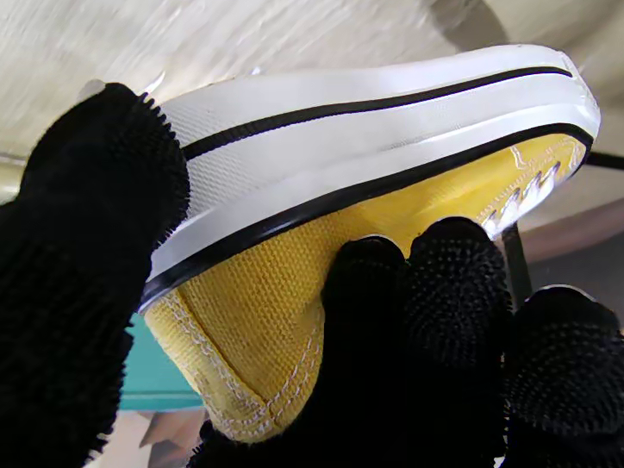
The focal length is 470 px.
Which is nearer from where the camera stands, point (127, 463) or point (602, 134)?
point (602, 134)

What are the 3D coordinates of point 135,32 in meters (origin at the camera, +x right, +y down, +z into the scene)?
(-0.089, -0.101, 0.245)

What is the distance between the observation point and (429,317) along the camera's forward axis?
9.9cm

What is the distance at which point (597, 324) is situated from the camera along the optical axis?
8.8 centimetres

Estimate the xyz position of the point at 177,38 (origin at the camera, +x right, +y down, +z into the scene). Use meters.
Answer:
(-0.069, -0.100, 0.251)

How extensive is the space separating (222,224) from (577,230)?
17.27 inches

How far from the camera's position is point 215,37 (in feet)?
0.822

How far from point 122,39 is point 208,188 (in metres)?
0.184

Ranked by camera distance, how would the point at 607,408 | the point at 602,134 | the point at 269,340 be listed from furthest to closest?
the point at 602,134, the point at 269,340, the point at 607,408

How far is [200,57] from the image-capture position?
26.3 cm

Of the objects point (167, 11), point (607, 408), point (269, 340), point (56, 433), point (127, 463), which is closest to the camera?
point (56, 433)

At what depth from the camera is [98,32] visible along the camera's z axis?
0.800 feet

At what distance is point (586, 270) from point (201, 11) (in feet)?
1.300

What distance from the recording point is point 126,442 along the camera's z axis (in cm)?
83.0

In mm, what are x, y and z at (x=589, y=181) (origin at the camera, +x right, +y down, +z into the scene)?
(234, -44, 399)

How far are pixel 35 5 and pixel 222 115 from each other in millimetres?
177

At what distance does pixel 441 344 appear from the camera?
0.098 meters

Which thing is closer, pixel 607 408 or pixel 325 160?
pixel 607 408

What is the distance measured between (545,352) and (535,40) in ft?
0.733

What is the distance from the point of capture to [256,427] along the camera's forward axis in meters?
0.103

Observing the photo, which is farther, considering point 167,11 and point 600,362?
point 167,11

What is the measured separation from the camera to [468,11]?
241 millimetres

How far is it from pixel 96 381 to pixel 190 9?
218 mm
